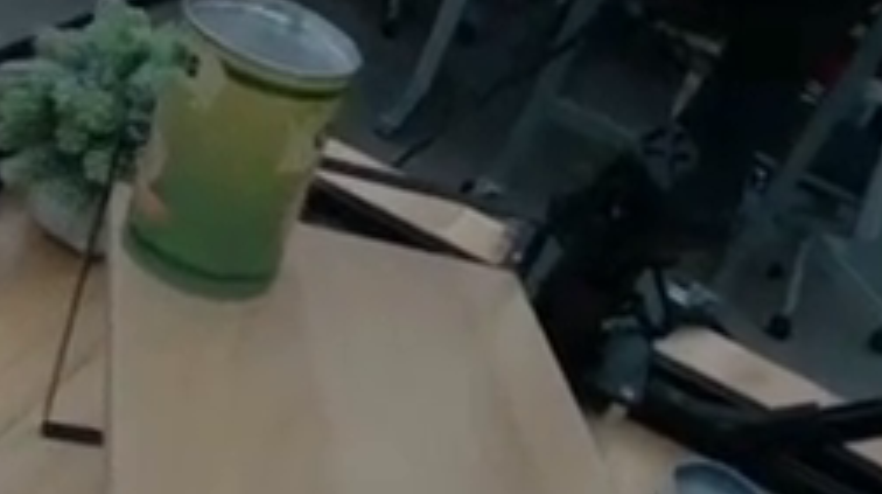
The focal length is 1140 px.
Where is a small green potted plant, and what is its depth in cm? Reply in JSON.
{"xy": [75, 106], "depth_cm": 61.8}
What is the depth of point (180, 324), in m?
0.429
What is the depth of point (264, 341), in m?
0.438
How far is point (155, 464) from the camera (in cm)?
36.6
